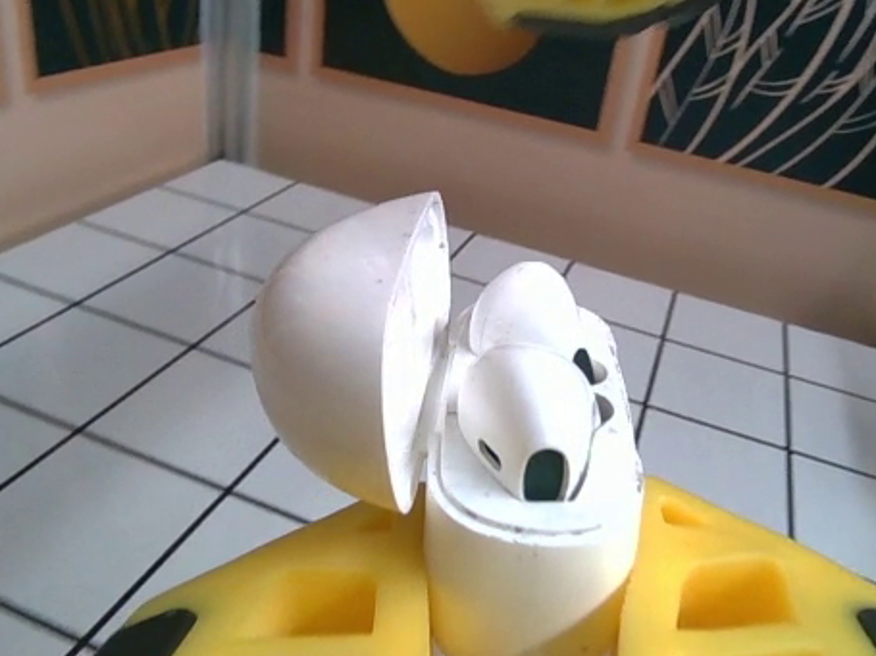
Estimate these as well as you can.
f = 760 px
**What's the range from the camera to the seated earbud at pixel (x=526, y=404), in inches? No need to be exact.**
3

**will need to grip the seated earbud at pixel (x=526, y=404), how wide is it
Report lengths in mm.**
13

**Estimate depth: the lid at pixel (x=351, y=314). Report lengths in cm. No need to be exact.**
7

